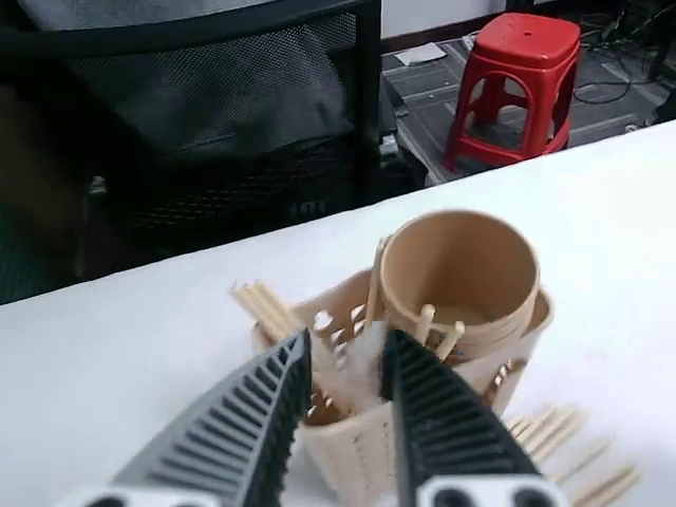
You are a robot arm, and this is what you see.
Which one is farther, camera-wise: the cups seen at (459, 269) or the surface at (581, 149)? The surface at (581, 149).
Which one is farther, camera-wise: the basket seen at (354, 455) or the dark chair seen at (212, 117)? The dark chair.
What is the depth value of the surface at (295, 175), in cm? Roughly 77.7 cm.
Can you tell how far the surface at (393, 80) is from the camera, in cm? Roughly 198.1 cm.
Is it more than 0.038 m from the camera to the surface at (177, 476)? Yes.
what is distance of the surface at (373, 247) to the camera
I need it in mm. Roughly 491 mm.
